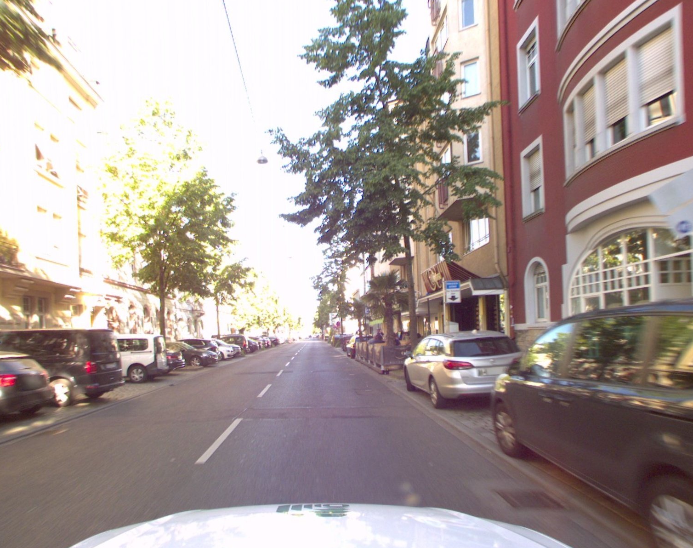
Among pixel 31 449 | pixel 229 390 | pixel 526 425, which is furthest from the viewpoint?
pixel 229 390

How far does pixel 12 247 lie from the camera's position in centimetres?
1689

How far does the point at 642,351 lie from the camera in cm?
315

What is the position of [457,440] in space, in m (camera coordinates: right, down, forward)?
(1.55, 2.34, 6.21)

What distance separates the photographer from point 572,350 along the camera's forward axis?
402 centimetres

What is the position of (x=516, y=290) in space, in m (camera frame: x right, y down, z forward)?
(5.91, 0.68, 16.44)

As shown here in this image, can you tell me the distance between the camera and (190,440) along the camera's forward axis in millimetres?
6229

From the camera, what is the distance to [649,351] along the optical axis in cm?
312

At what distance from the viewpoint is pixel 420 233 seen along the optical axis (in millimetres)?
16223

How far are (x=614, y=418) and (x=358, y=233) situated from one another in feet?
38.1

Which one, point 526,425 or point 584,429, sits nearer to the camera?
point 584,429

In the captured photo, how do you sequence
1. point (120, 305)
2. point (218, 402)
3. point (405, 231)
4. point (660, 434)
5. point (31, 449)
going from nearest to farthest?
point (660, 434), point (31, 449), point (218, 402), point (405, 231), point (120, 305)

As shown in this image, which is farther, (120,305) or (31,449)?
(120,305)

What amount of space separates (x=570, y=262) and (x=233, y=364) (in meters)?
18.5

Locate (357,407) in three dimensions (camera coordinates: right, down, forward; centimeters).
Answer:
(19, 272, 894)

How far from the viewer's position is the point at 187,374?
718 inches

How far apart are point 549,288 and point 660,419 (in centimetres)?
1225

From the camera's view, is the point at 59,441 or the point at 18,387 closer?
the point at 59,441

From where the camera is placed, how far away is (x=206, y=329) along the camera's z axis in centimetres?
5012

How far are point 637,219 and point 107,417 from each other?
39.3 feet

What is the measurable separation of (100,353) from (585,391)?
10886 mm

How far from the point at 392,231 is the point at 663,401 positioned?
11.2 metres

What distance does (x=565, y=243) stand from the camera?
1349 centimetres
